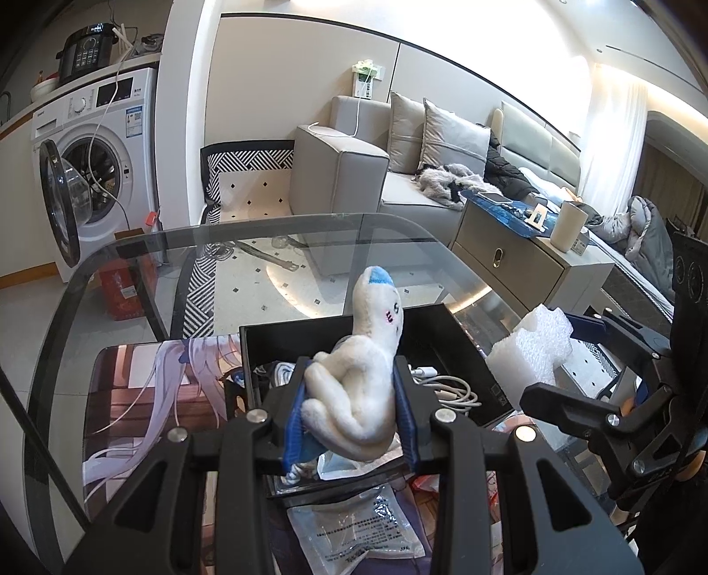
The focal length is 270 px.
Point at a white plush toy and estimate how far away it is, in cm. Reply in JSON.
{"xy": [359, 380], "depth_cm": 9.7}
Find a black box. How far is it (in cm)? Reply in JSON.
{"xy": [425, 327], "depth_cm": 24.7}
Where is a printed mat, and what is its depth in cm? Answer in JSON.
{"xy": [141, 389], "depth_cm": 18.6}
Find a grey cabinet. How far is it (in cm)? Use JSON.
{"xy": [522, 261], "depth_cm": 66.0}
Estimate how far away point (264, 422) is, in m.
0.075
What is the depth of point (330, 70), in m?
1.121
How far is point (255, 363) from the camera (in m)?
0.202
